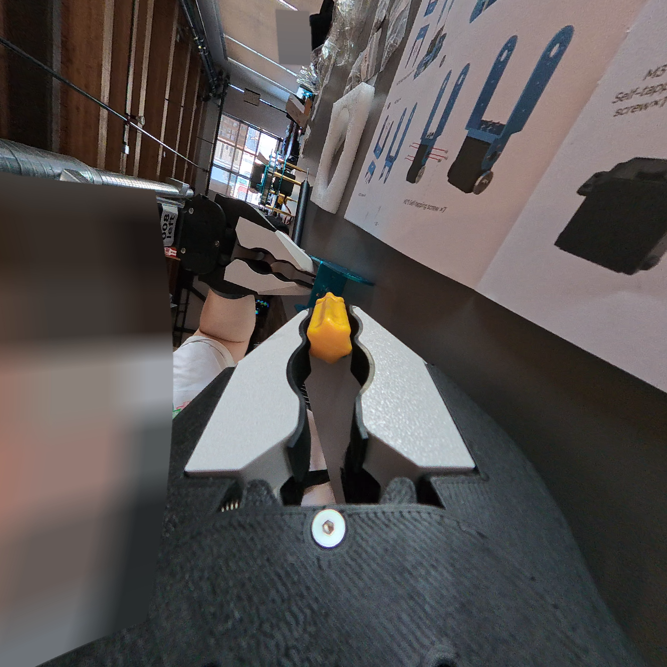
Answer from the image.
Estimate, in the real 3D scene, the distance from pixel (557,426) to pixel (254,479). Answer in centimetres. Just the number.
7.8

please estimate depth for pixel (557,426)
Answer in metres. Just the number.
0.074

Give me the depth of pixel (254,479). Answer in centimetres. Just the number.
6.4

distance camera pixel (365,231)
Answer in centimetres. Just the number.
22.3

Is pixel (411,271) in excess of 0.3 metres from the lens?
No.

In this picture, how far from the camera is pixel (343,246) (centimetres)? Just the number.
26.6

